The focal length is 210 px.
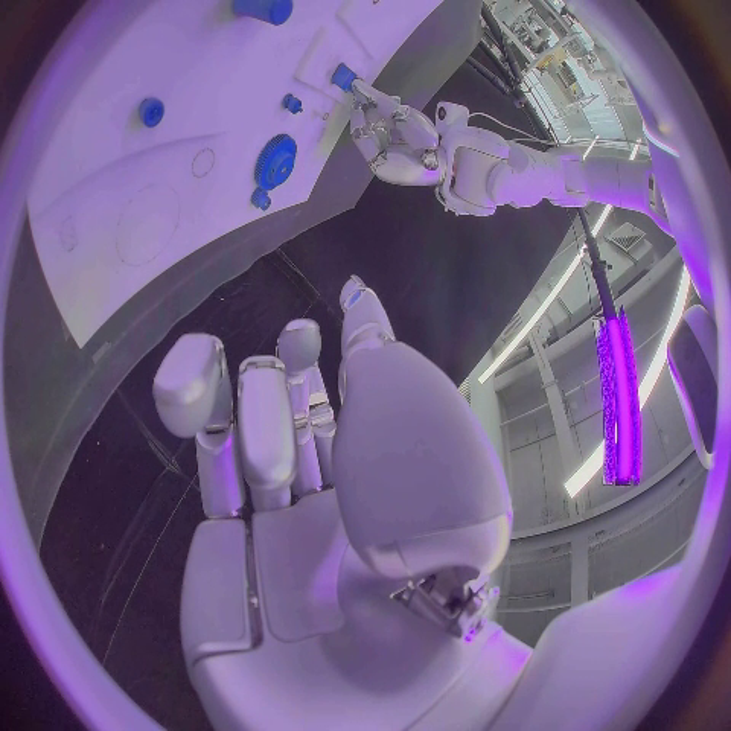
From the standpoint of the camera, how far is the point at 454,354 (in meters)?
1.25

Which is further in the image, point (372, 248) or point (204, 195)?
point (372, 248)

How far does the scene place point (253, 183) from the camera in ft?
0.61

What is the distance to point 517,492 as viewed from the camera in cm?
191.0

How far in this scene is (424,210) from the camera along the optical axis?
2.970 ft

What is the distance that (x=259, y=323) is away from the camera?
73.3cm

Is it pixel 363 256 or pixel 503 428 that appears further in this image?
pixel 503 428

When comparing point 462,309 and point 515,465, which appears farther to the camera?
point 515,465

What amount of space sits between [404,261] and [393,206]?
237 millimetres

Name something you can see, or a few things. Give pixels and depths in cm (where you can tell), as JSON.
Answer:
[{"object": "board", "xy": [137, 200]}, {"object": "gear", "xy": [279, 157], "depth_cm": 17.3}]

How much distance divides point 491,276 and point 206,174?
132.5 centimetres

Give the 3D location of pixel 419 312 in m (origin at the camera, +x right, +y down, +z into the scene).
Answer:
(0.345, -0.240, 1.141)

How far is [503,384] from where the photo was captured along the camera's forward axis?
2.69 meters

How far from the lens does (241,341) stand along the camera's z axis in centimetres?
67.5

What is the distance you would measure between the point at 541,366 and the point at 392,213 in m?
2.35

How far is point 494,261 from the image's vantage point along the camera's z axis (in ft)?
3.26

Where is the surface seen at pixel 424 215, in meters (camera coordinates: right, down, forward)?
(0.329, -0.612, 0.915)

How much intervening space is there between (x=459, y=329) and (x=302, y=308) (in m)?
0.92
